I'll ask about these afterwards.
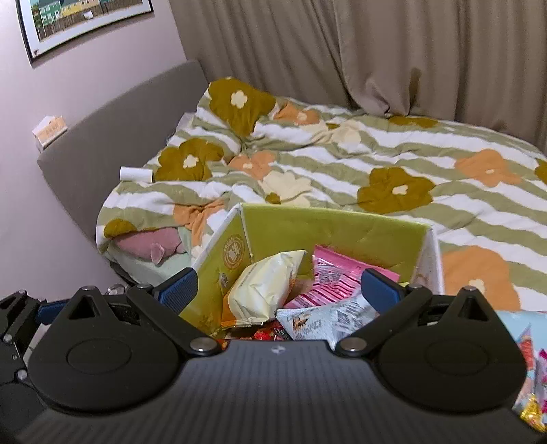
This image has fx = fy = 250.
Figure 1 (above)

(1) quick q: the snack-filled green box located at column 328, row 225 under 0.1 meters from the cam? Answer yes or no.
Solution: no
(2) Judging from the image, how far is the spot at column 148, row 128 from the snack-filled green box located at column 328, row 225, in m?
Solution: 1.098
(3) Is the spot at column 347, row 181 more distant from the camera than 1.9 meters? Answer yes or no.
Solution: no
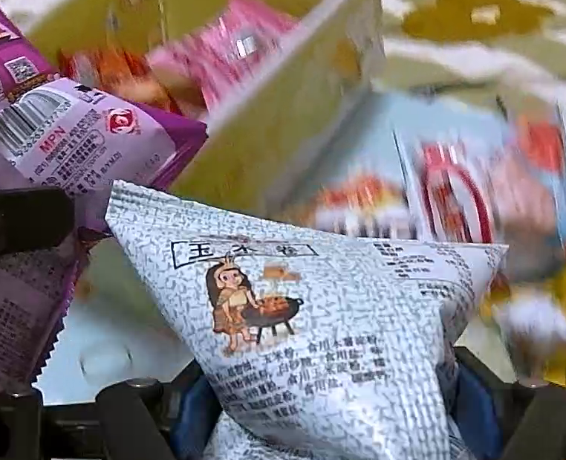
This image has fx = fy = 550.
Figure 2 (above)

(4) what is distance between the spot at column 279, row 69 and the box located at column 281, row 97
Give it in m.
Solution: 0.020
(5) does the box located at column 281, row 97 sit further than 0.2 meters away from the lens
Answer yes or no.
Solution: yes
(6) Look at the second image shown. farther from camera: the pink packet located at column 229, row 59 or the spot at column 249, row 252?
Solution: pink packet located at column 229, row 59
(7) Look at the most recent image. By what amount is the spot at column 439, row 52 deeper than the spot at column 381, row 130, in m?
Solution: 0.330
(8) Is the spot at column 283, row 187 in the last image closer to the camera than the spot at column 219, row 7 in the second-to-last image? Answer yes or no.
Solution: yes
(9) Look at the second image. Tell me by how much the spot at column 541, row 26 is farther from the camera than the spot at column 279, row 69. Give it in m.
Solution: 0.447
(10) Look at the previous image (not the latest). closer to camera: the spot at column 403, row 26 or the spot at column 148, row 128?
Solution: spot at column 403, row 26
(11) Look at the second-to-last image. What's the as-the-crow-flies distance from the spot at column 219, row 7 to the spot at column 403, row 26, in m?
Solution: 0.935
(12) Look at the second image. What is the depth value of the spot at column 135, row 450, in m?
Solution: 0.074
